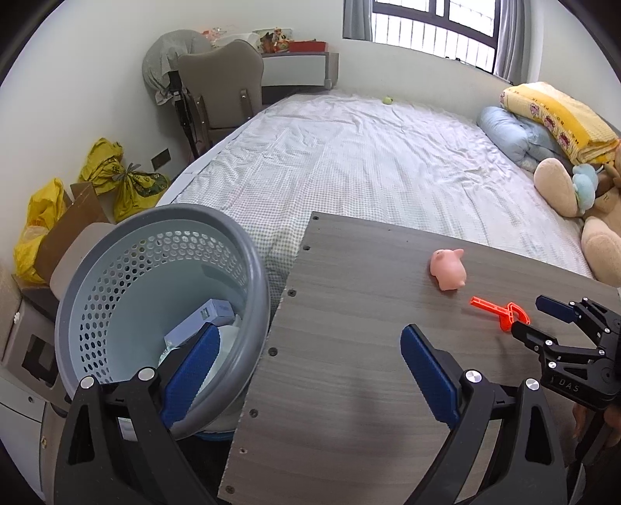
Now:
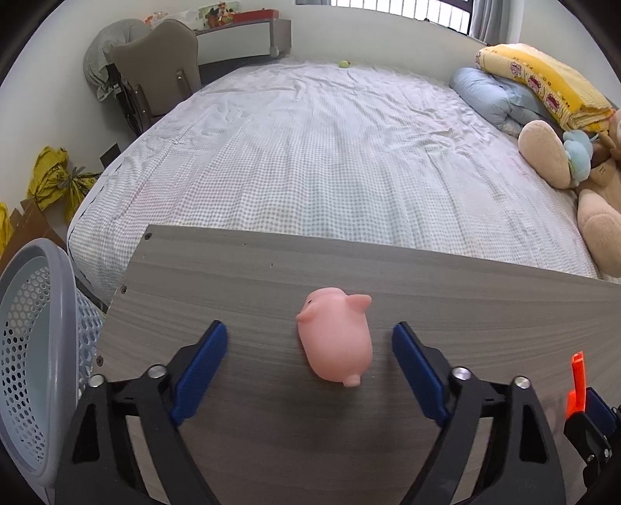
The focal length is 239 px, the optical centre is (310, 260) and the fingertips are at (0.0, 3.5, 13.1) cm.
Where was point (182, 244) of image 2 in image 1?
[348, 226]
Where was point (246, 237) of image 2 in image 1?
[387, 226]
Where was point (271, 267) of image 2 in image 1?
[407, 242]
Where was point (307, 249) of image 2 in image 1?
[423, 235]
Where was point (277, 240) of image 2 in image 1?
[406, 230]
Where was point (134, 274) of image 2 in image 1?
[314, 239]
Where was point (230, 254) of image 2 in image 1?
[383, 234]
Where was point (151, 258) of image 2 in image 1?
[325, 231]
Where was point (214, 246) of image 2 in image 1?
[371, 229]
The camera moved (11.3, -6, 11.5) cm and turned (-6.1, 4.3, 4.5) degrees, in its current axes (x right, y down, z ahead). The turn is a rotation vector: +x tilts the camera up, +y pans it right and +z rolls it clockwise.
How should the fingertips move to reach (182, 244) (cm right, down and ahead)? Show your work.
Same point in image 1: (348, 226)
Lens distortion: too large to triangulate
Depth by eye ≈ 15.7 cm
Right of the camera ≈ -9.4 cm
Down from the camera ≈ -1.1 cm
Offset = (right, down, depth) - fingertips = (-9.4, -1.1, 15.7) - (0.0, 3.5, 13.1) = (-9.4, -4.6, 2.6) cm
Between the fingers? no
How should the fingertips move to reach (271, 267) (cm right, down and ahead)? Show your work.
Same point in image 1: (407, 242)
Lens distortion: too large to triangulate
Depth by eye ≈ 14.7 cm
Right of the camera = (x - centre x) · depth / focal length = (271 - 310) · 14.7 / 239 = -2.4 cm
Down from the camera = (y - centre y) · depth / focal length = (267 - 260) · 14.7 / 239 = 0.4 cm
Offset = (right, down, depth) - fingertips = (-2.4, 0.4, 14.7) - (0.0, 3.5, 13.1) = (-2.4, -3.1, 1.6) cm
Between the fingers? no
